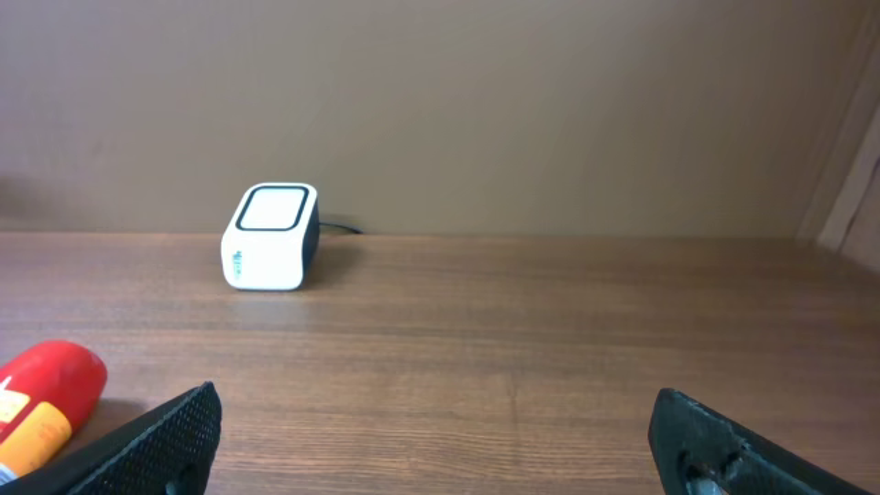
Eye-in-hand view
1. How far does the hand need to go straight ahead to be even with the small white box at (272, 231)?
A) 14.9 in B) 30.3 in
A
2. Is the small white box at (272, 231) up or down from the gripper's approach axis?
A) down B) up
A
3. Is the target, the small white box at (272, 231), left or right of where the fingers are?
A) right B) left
B
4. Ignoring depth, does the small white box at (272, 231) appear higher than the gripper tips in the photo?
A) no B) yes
B
